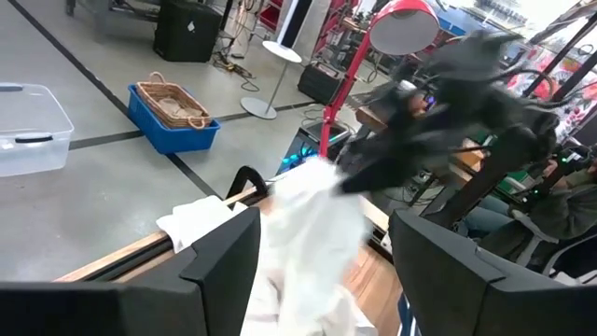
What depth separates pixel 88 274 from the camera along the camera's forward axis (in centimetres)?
42.9

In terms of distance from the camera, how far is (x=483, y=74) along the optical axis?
30.8cm

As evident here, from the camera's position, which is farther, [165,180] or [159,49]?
[159,49]

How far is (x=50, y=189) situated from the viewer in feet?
4.963

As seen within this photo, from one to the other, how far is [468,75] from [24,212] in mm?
1817

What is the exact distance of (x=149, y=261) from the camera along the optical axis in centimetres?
49.8

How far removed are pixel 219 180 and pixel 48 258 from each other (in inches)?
40.05

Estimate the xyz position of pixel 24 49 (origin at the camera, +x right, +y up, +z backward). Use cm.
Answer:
(-217.8, 95.8, -236.1)

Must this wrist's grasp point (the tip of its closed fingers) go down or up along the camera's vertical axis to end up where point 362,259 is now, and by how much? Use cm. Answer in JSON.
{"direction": "down", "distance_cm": 19.5}

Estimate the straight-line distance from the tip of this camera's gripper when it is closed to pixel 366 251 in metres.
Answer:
0.688

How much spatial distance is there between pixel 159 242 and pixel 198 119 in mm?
1742

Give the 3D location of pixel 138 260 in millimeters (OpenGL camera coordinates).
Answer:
(-262, -146, -484)

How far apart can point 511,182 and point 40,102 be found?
2.691m

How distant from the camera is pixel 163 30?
10.337 ft

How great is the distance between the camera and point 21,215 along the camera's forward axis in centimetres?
136.1

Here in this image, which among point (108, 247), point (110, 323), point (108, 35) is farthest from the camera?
point (108, 35)

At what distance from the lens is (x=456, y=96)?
335 mm

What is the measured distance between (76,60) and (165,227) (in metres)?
2.792

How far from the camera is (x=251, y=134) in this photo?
2755 millimetres

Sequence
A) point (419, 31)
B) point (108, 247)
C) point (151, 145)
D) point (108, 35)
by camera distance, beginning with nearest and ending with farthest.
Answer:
1. point (419, 31)
2. point (108, 247)
3. point (151, 145)
4. point (108, 35)

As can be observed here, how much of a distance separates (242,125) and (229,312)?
2.844 meters

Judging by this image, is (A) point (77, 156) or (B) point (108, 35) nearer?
(A) point (77, 156)

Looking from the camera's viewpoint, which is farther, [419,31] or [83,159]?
[83,159]

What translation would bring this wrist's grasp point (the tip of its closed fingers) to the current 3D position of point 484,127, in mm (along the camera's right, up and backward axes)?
(223, 74, -271)

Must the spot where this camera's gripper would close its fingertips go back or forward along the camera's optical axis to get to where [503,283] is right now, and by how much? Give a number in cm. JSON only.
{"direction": "back", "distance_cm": 5.3}

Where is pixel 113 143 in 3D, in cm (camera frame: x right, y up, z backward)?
(-122.0, 17.7, -195.3)

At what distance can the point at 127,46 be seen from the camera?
313.3 centimetres
